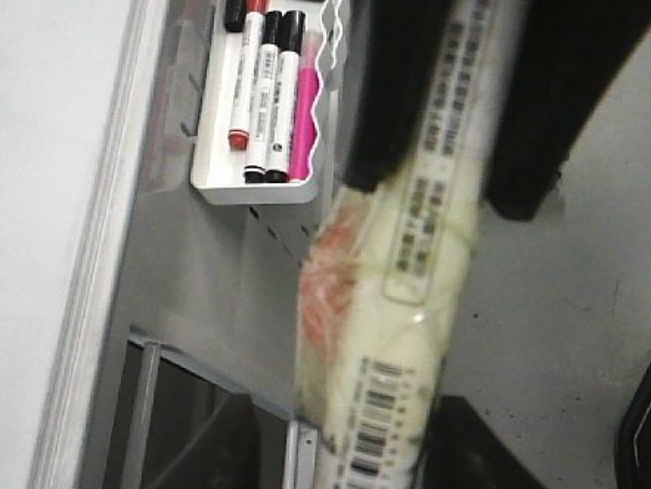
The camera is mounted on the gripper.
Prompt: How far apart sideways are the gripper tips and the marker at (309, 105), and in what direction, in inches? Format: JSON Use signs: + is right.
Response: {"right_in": -0.7}

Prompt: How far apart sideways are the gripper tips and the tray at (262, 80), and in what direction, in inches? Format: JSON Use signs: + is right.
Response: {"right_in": -2.0}

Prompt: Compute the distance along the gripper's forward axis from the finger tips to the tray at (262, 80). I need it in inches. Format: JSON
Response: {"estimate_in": 16.8}

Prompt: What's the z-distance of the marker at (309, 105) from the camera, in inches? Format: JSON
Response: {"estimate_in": 19.8}

